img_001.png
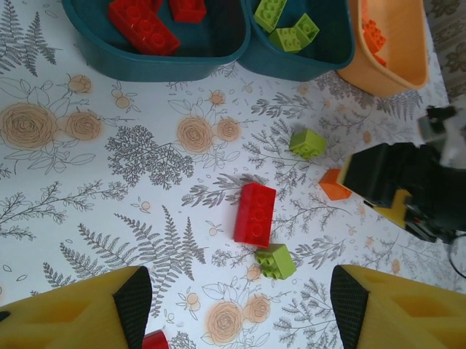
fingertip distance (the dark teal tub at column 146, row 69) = 211 mm
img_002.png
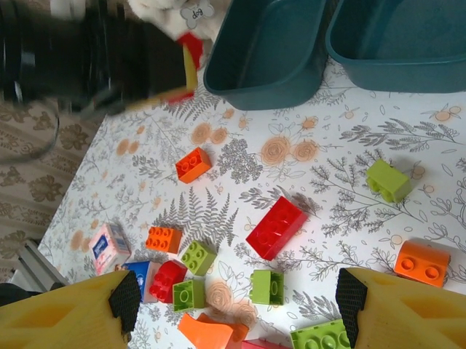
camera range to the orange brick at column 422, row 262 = 215 mm
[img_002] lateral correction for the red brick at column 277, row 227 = right
